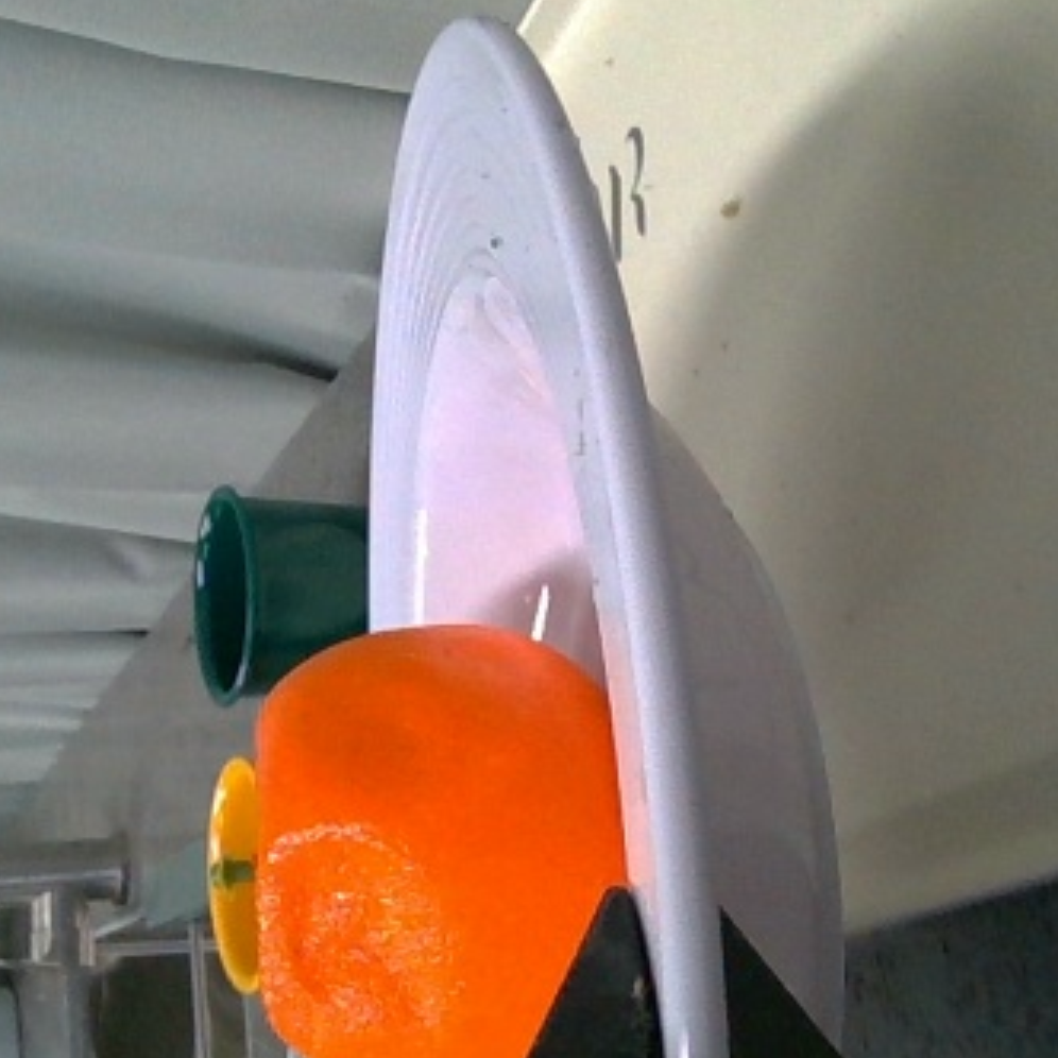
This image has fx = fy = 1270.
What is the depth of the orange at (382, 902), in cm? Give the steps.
True size ≈ 5.8 cm
Endpoints: (301, 1050), (527, 640)
Size in pixels = √((527 − 301)² + (1050 − 640)²) = 468 px
Distance = focal length × true size ÷ size in pixels = 1270 × 5.8 ÷ 468 = 15.7 cm
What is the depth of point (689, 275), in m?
0.30
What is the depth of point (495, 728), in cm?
15.4
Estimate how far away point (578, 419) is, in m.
0.09
